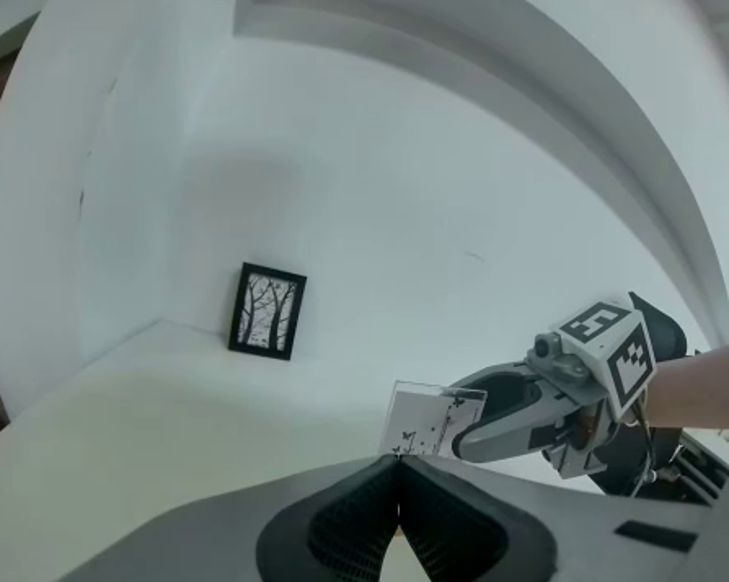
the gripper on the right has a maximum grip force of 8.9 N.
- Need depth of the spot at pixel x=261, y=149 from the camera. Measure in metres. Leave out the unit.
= 0.395
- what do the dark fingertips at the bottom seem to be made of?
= black rubber or soft plastic
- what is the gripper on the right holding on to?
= the clear-edged panel with a dark plant-like design is between the jaws of the gripper on the right.
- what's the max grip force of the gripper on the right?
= its maximum grip force is 8.9 N.
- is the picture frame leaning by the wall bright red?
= no, the frame is black
